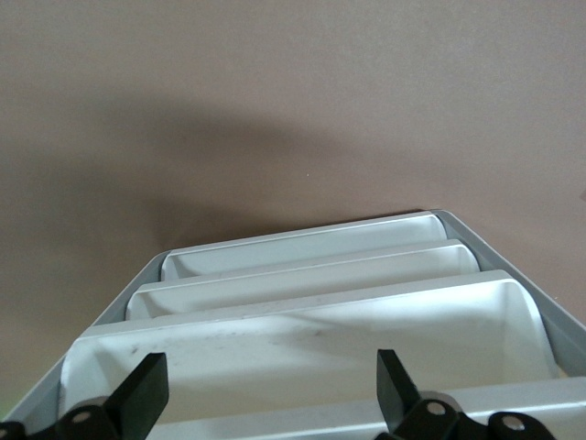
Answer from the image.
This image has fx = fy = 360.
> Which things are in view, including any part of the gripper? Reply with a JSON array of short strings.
["white drawers or bins", "grey frame", "black gripper fingers", "brownish-beige surface"]
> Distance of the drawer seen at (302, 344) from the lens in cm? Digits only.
20.7
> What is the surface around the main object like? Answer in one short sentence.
It is a plain, smooth, brownish-beige surface with a shadow on it.
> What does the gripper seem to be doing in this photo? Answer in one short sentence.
It seems to be reaching toward a unit of white drawers or bins, perhaps to open or close one.
